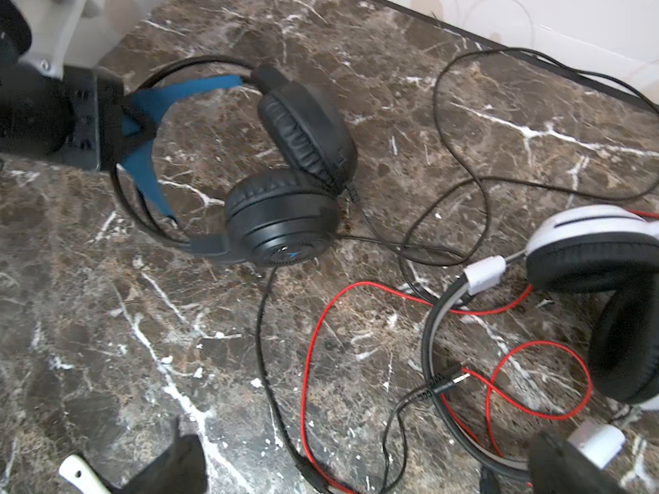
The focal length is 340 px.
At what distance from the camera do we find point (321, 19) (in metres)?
0.514

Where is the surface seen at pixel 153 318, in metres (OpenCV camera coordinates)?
(-0.189, 0.074, 0.393)

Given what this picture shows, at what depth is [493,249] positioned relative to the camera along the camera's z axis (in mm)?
339

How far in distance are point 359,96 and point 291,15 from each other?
18.9cm

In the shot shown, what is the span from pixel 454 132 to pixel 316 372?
305mm

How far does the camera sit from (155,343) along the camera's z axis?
1.252ft

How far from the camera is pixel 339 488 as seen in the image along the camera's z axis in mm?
291

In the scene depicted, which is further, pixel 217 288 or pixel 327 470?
pixel 217 288

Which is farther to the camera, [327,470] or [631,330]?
[327,470]

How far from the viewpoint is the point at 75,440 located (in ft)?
1.190

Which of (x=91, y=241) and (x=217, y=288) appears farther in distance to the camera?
(x=91, y=241)

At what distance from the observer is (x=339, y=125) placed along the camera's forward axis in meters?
0.295

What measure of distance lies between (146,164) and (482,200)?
1.121 feet

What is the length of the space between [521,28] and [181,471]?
55.9cm

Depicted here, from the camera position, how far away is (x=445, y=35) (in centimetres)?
45.7

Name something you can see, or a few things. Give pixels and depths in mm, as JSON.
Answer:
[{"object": "white headphones", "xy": [642, 315], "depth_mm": 214}]

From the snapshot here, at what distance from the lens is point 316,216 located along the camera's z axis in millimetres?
279

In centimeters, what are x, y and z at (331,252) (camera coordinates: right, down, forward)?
(0.5, 0.6, 37.7)
